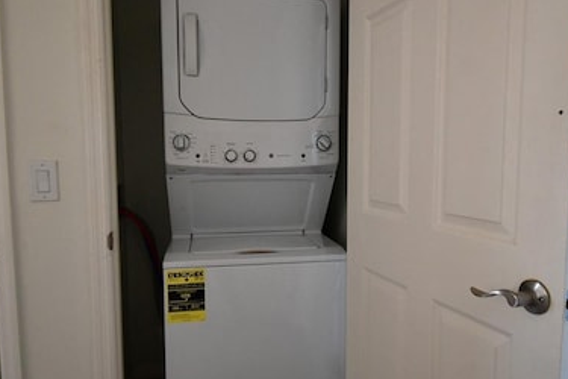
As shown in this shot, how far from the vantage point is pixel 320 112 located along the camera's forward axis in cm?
171

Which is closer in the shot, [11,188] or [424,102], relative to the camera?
[424,102]

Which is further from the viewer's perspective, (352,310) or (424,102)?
(352,310)

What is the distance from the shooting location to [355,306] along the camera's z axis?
1367mm

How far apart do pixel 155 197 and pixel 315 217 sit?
94cm

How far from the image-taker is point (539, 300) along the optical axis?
72 centimetres

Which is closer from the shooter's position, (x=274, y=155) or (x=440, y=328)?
(x=440, y=328)

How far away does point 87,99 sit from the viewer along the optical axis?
1313 mm

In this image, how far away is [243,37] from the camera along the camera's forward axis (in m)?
1.63

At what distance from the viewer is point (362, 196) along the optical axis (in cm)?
130

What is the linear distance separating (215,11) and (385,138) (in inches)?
34.4

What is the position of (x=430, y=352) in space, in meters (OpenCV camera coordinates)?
(0.37, 0.40, 1.01)

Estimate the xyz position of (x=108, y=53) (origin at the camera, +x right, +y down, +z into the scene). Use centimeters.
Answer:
(-56, -43, 135)

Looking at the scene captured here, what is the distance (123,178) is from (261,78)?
40.1 inches

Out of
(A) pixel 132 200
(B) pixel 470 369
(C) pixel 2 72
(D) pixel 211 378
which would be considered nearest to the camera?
(B) pixel 470 369

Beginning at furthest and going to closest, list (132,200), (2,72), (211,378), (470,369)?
1. (132,200)
2. (211,378)
3. (2,72)
4. (470,369)

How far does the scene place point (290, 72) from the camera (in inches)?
65.6

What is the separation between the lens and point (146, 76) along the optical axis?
2.23 metres

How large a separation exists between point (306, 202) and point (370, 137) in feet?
2.09

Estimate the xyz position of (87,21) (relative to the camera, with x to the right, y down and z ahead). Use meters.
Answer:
(-0.60, -0.51, 1.30)

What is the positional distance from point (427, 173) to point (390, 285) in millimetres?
362

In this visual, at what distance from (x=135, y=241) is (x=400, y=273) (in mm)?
1600

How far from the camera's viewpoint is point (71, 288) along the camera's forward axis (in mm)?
1342
